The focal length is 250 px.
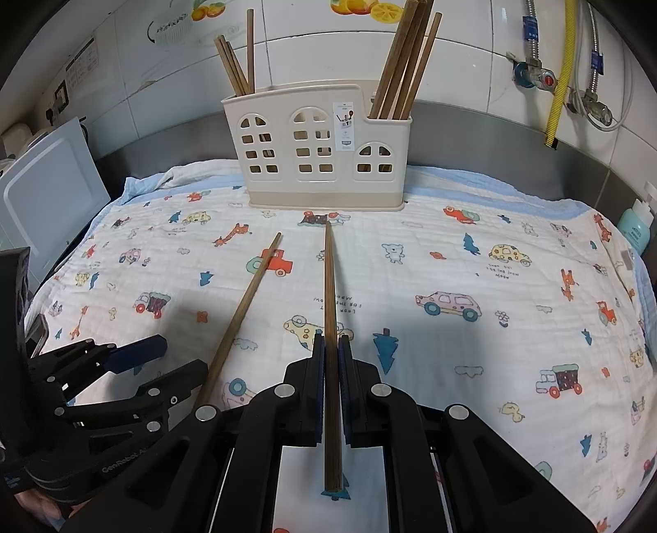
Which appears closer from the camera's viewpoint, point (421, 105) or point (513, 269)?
point (513, 269)

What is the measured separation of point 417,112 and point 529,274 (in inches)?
10.05

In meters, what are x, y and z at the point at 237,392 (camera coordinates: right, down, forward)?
(-0.061, 0.077, 0.152)

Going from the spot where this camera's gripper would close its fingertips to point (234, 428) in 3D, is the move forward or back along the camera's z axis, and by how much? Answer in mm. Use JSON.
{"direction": "back", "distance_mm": 63}

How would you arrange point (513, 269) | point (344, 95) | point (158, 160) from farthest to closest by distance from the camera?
point (158, 160), point (513, 269), point (344, 95)

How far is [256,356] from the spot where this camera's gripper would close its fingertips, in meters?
0.069

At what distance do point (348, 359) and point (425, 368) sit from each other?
83 millimetres

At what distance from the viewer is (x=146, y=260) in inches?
10.01

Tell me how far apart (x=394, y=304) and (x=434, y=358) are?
0.172 feet

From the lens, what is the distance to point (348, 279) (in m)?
0.211

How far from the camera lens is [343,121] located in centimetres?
20.3

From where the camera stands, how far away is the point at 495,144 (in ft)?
0.920

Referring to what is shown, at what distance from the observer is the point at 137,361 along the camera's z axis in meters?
0.139

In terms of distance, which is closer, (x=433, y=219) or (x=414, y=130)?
(x=433, y=219)

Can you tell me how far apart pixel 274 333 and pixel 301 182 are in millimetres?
169

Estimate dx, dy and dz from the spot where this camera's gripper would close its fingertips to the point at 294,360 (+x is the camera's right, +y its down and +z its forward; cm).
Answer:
(-2.4, 2.0, 3.8)

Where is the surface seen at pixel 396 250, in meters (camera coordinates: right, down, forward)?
(0.065, -0.027, 0.231)

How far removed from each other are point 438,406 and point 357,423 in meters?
0.098

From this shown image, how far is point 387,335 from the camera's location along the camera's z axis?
17.3 cm

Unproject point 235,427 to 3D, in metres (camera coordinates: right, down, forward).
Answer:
(-0.030, 0.048, 0.067)

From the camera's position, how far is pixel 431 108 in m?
0.270

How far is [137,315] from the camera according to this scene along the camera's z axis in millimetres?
200

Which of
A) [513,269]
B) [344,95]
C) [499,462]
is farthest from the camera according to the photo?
[513,269]

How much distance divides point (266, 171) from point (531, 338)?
31.3 cm

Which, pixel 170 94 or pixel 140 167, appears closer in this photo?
pixel 170 94

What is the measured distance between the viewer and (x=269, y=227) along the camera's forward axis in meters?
0.270

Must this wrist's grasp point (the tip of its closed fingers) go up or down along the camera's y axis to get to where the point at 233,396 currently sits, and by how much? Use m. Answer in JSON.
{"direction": "down", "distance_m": 0.043}
